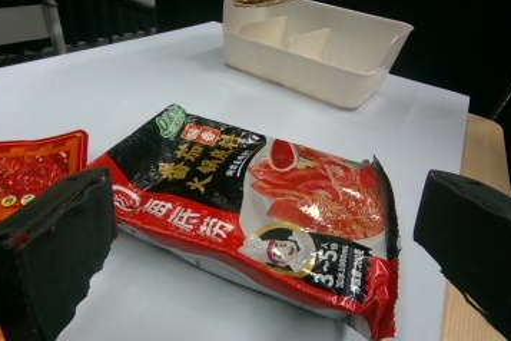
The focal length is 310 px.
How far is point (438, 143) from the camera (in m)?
0.35
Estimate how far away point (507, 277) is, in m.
0.06
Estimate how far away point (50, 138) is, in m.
0.23
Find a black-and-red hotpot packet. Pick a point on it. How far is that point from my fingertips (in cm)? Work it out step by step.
Where the fingertips would meet: at (262, 189), depth: about 11.4 cm
Black-and-red hotpot packet: at (272, 211), depth: about 19.2 cm
Forward = object depth - fingertip depth = 19.2 - 11.4 = 7.8 cm
Right of the fingertips: about 1.3 cm
Down from the fingertips: about 1.8 cm
Straight-line distance = sqrt(forward^2 + right^2 + down^2) = sqrt(7.8^2 + 1.3^2 + 1.8^2) = 8.1 cm
